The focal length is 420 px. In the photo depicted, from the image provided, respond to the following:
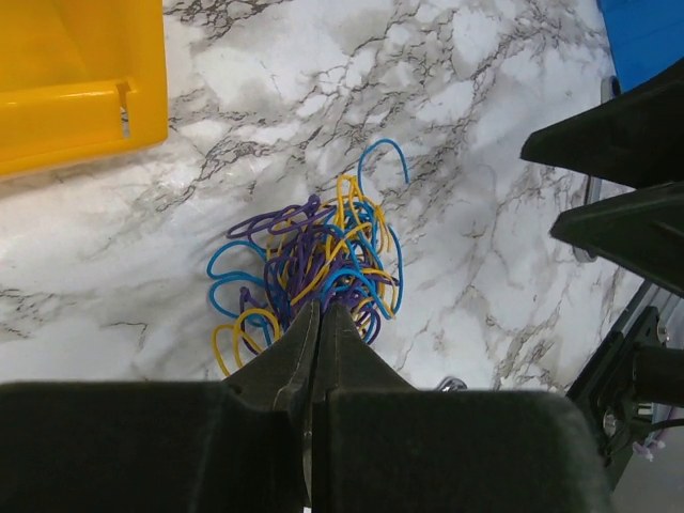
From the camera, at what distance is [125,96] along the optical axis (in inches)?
5.53

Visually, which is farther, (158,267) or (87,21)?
(158,267)

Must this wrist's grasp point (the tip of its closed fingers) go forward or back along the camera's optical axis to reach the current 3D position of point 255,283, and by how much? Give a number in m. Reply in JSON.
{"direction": "forward", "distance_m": 0.064}

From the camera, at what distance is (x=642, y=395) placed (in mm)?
458

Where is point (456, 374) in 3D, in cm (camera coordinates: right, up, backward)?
(8.2, -8.2, -30.4)

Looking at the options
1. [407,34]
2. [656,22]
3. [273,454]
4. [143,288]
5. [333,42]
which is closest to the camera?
[273,454]

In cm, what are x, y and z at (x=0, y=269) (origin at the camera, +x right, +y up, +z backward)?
(-12.8, -0.3, -15.4)

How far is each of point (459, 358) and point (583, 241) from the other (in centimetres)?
14.6

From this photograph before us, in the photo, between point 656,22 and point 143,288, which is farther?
point 656,22

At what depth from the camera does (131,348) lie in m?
0.179

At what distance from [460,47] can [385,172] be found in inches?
5.38

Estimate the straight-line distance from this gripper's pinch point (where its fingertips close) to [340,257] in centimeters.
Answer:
4.8

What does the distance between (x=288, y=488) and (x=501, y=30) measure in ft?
1.325

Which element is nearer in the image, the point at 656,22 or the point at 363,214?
the point at 363,214

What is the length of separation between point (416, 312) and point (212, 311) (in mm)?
139

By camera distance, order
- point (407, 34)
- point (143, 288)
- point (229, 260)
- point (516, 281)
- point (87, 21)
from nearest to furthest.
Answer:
1. point (87, 21)
2. point (143, 288)
3. point (229, 260)
4. point (407, 34)
5. point (516, 281)

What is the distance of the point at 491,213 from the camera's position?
33.7 cm

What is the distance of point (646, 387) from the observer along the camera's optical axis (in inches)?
17.81

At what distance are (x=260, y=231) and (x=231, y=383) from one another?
0.481 ft

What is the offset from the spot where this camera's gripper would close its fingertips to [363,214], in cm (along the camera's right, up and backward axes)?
(1.6, 4.2, -6.0)

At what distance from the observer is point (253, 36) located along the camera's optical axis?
219mm

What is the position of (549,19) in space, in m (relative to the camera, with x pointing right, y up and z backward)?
(0.203, 0.240, -0.410)

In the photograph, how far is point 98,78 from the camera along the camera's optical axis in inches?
6.37

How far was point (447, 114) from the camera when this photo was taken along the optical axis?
310mm

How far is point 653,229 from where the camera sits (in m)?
0.177

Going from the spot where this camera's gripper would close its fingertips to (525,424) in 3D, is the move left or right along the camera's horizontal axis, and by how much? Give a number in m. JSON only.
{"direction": "right", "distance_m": 0.020}

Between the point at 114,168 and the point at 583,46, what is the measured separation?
0.491 metres
